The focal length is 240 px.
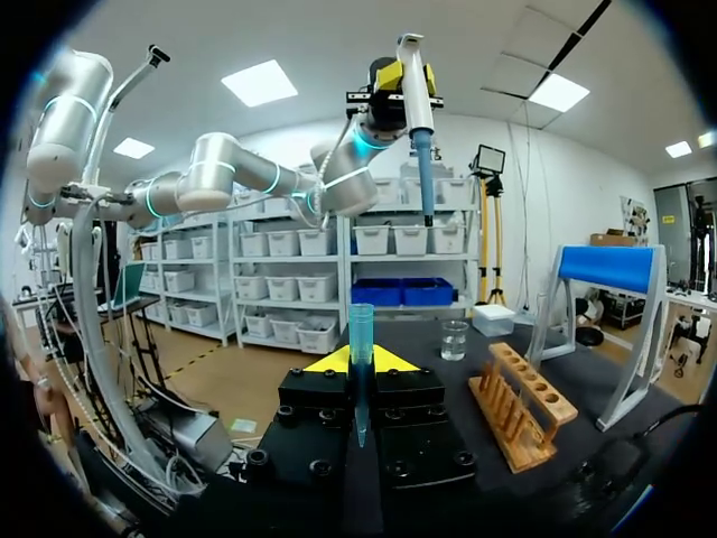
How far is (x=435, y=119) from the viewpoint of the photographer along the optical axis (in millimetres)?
2346

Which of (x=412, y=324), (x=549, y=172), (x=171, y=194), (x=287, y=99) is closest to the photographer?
(x=171, y=194)

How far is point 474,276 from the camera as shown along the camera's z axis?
2.276 meters

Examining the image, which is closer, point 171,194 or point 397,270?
point 171,194

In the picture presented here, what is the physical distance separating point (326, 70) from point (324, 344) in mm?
2461

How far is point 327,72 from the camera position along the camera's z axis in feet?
5.398

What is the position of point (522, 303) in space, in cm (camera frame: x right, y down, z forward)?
(187.0, 49.0, 229.0)

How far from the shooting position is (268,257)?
208.4 centimetres

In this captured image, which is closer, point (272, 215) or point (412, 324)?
point (412, 324)

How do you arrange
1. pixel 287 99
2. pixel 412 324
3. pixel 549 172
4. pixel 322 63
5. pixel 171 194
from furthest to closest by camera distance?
pixel 549 172, pixel 287 99, pixel 322 63, pixel 412 324, pixel 171 194

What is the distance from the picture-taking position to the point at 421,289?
185.3 cm

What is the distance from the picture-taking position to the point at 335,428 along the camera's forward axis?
81mm

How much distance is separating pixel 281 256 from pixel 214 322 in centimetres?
147.5

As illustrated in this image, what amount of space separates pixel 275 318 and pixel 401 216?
1.642 meters

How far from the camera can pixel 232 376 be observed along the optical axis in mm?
1596

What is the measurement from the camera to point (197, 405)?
3.610 feet

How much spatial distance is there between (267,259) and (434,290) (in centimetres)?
150.9

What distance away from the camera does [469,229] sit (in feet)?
7.111

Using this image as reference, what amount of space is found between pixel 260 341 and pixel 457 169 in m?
2.786

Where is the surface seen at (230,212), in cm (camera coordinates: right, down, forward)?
(-138.3, -50.9, 214.7)

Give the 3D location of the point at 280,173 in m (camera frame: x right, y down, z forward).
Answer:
(-0.246, -0.263, 0.642)

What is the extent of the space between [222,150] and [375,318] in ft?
6.749

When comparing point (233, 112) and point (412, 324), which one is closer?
point (412, 324)
